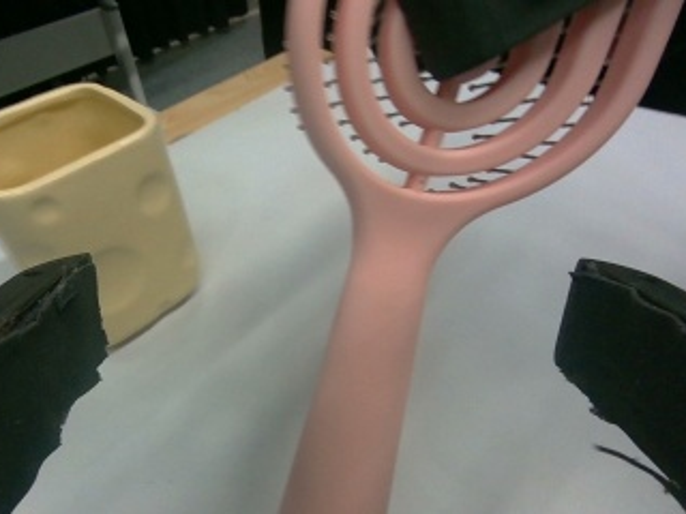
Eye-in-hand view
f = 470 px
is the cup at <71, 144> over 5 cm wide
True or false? true
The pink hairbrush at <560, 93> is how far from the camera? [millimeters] 89 mm
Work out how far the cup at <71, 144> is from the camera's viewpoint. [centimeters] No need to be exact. 26 cm
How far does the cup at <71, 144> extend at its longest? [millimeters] 131 mm
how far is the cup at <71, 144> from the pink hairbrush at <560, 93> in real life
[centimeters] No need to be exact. 24 cm
